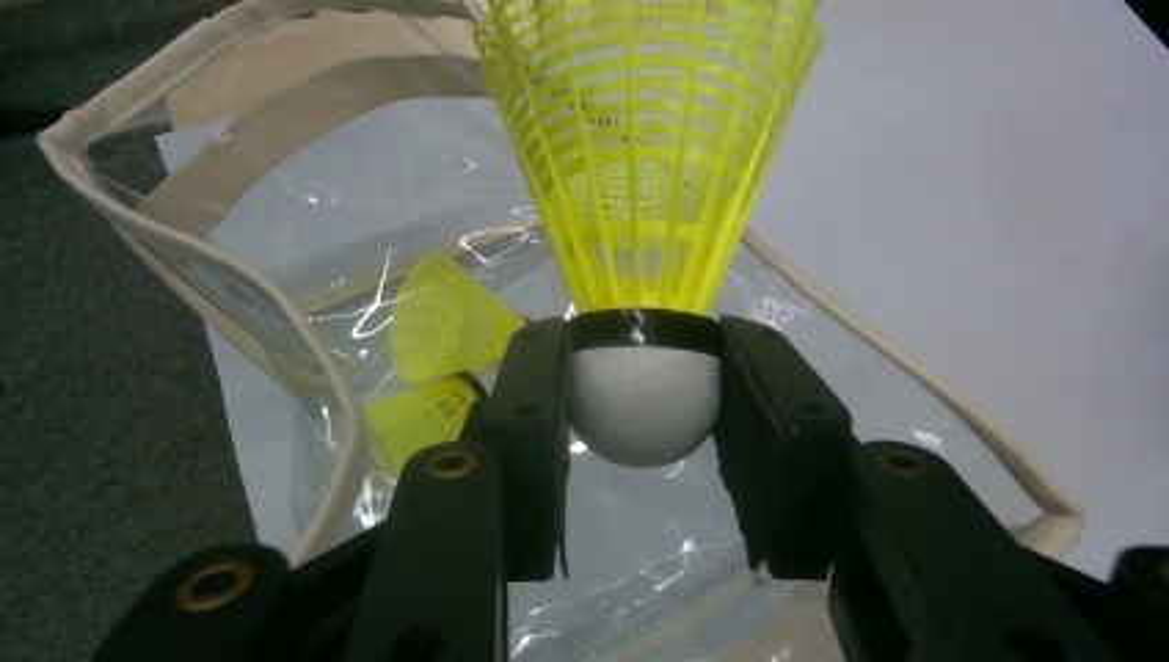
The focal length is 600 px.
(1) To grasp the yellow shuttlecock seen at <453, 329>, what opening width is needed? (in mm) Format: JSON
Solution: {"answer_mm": 55}
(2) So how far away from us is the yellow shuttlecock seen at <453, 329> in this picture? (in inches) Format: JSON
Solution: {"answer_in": 12}
